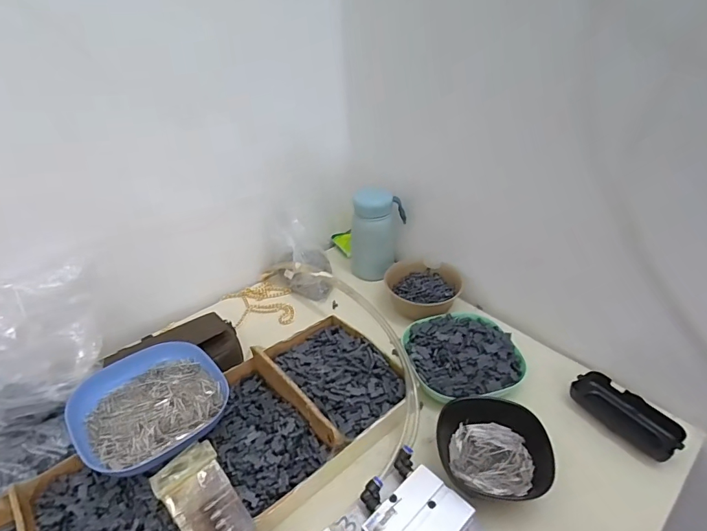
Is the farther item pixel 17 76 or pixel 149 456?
pixel 17 76

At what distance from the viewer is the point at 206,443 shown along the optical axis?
0.390 m

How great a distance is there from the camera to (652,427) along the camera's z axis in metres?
0.462

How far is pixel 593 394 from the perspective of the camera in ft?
1.644

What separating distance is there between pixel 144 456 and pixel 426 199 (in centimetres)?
48.4

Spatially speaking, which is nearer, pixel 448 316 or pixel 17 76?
pixel 448 316

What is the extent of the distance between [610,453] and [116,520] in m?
0.496

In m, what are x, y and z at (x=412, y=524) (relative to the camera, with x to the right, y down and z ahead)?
(0.052, 0.225, 0.369)

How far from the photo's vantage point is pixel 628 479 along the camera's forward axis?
1.451 feet

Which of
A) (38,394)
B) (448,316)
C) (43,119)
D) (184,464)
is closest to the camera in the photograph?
(184,464)

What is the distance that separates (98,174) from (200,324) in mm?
453

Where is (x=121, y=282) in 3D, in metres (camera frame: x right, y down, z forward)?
(-0.480, 0.034, 0.874)

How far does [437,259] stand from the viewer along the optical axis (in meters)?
0.670

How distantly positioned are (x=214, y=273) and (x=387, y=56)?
53.2cm

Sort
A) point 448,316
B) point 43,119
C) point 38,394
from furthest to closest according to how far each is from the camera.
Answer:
point 43,119 > point 448,316 > point 38,394

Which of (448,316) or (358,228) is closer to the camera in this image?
(448,316)

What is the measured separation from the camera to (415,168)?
0.636m

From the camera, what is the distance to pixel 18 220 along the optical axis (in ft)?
2.486

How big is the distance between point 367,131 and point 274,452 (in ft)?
1.610

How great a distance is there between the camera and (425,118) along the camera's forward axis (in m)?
0.582

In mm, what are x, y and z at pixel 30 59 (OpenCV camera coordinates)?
(-566, -361, 740)

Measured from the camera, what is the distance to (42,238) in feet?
2.569

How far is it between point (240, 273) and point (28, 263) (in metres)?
0.377
